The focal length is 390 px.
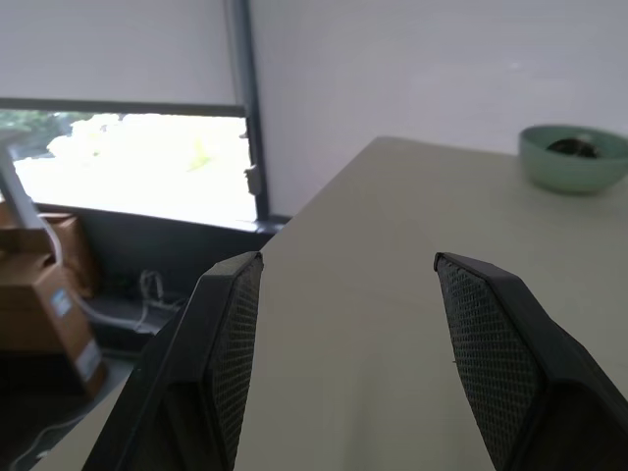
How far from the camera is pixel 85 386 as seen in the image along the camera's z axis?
40.61 inches

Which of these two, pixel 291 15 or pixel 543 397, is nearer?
pixel 543 397

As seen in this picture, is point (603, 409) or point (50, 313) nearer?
point (603, 409)

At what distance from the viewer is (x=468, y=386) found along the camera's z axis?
3.26 inches

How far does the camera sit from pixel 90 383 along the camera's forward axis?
3.433 ft

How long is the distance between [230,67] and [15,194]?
607 mm

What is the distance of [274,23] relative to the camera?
0.863 metres

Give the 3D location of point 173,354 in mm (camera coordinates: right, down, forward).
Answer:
(-22, 19, 62)

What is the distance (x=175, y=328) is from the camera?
66mm

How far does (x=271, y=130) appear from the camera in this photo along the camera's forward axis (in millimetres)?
1020

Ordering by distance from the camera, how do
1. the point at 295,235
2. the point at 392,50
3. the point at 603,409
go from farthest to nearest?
the point at 392,50 > the point at 295,235 > the point at 603,409

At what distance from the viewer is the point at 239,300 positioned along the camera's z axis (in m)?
0.076

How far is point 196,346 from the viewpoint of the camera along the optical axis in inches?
2.45

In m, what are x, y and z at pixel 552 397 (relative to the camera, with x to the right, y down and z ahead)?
(0.037, 0.025, 0.059)

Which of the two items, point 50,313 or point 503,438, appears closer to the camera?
point 503,438

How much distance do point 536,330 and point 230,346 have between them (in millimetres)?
53

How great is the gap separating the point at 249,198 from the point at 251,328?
3.567 ft

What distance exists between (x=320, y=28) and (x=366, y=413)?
829 millimetres

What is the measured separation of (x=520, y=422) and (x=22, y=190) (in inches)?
46.67

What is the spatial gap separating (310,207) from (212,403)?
1.327ft

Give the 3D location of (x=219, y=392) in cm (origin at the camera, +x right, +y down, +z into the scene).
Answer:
(-1.5, 2.5, 6.3)

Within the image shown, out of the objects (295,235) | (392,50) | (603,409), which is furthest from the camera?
(392,50)

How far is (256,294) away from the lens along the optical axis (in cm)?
9.2
